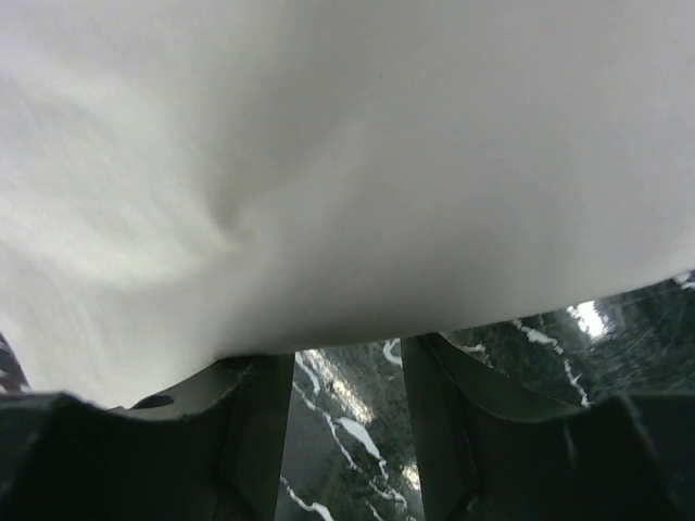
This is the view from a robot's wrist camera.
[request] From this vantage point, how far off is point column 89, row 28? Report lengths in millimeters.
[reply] Looks like 106 mm.
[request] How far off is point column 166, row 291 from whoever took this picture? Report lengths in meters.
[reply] 0.125 m, roughly.
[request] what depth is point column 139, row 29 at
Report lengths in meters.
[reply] The camera is 0.105 m from point column 139, row 29.
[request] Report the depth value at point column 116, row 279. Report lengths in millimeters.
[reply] It's 126 mm away.
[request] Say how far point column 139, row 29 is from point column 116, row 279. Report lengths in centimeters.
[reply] Approximately 6.8 cm.
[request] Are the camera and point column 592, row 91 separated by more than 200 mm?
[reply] no
